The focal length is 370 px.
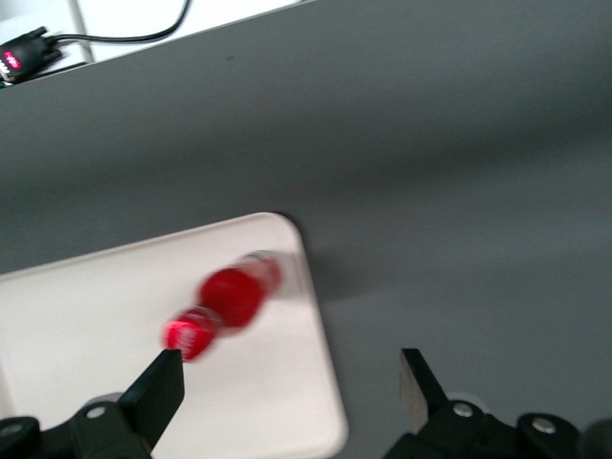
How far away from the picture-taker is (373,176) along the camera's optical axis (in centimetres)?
37.6

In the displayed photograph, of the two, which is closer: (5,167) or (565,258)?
(565,258)

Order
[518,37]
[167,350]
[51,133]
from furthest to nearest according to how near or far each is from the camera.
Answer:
[51,133] → [518,37] → [167,350]

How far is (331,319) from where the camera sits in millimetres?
388

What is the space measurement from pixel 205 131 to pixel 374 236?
0.678 ft

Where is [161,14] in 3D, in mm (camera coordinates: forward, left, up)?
(379, 155, 224)

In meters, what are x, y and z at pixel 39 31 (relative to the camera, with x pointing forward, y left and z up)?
(0.386, 0.286, 0.210)

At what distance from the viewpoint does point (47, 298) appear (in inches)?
15.80

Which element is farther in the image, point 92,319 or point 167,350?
point 92,319

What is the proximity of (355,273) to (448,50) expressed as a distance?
243mm

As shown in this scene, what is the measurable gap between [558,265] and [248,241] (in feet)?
1.046

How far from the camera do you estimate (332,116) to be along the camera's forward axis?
37.5cm

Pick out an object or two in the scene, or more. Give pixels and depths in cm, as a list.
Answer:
- pale tray (87, 316): 40.0 cm
- coke bottle (230, 297): 24.0 cm

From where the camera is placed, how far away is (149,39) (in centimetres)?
38.4

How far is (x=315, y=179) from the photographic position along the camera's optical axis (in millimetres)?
380

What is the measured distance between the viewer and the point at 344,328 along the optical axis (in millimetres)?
388

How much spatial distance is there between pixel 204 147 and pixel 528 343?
1.289 feet

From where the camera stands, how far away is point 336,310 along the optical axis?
0.387 m
